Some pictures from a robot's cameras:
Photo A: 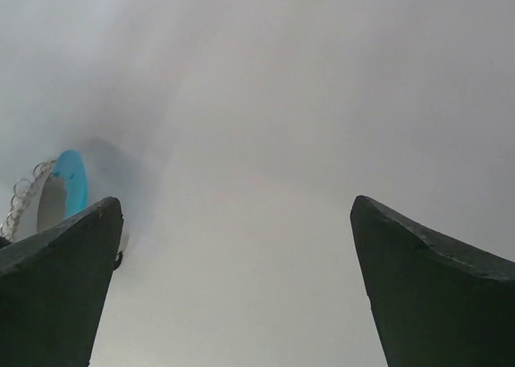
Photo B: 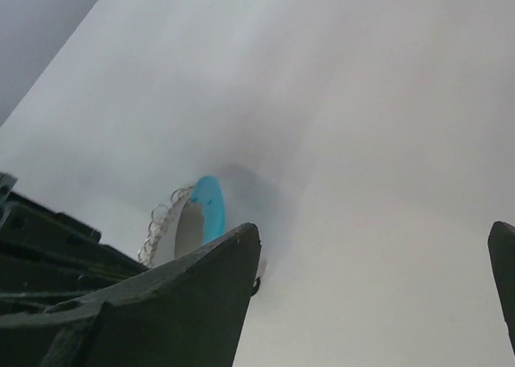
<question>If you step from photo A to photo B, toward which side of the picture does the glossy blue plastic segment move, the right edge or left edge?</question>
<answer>right edge</answer>
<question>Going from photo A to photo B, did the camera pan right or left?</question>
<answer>left</answer>
